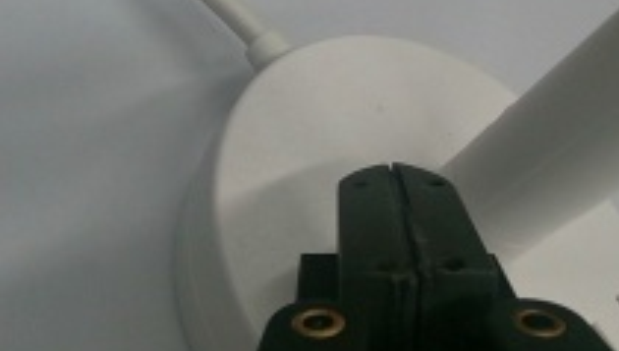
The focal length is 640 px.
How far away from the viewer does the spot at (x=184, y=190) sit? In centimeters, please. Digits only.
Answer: 14.4
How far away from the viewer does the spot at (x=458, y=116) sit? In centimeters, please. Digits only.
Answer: 14.7
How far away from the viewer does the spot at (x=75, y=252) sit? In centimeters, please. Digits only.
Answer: 12.8
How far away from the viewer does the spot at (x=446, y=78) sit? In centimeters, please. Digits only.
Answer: 15.2
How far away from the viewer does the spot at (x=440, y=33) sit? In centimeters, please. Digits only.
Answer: 21.3
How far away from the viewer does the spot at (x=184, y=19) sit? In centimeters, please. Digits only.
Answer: 16.9
